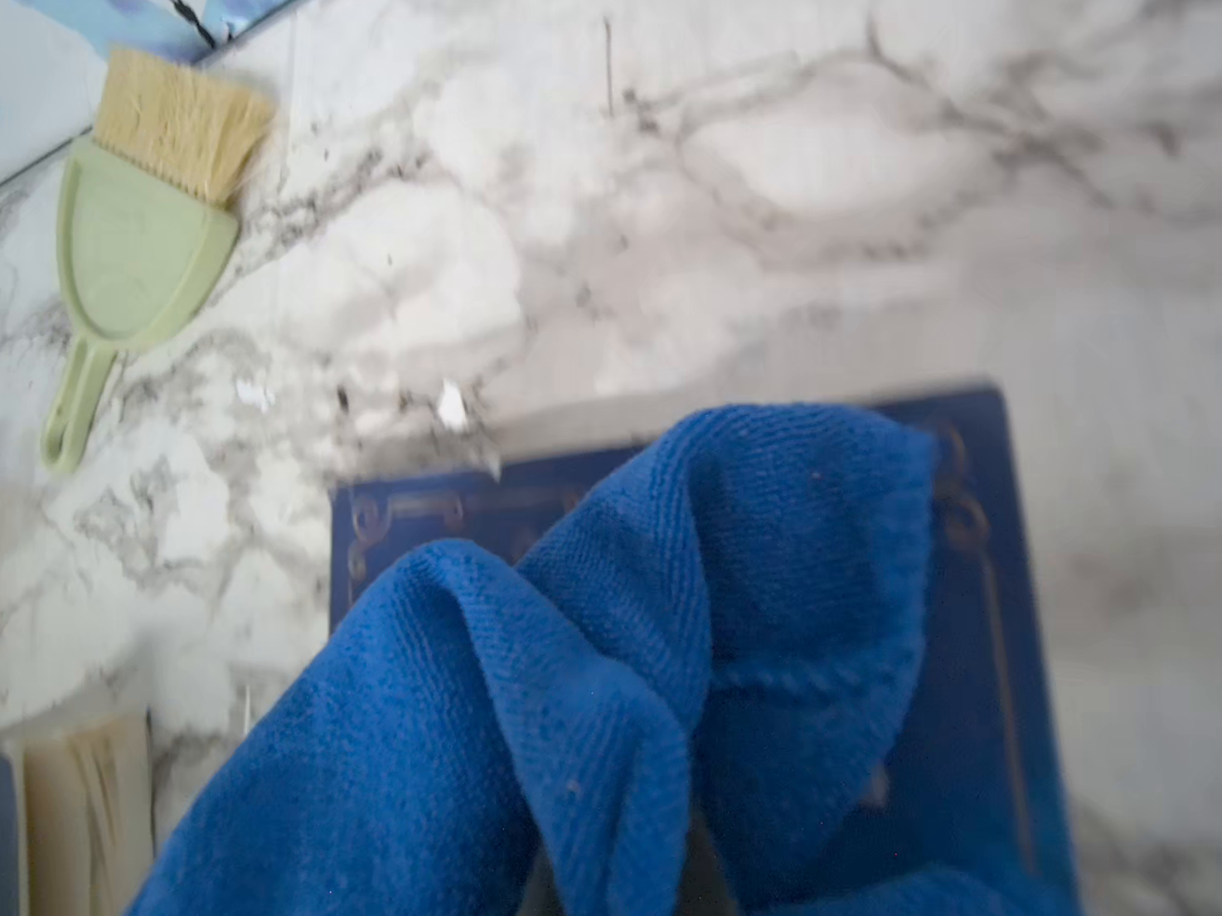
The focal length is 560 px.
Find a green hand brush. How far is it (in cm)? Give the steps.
Position in the image: (149, 230)
Edge pixels: (61, 471), (195, 71)
Span in the image = sqrt((195 - 61)^2 + (471 - 71)^2) = 422 px
True span ≈ 15.2 cm
Distance = focal length * true span / span in the image = 560 * 15.2 / 422 = 20.2 cm
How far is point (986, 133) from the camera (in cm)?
10.0
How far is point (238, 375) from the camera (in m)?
0.19
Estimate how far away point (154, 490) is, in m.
0.20
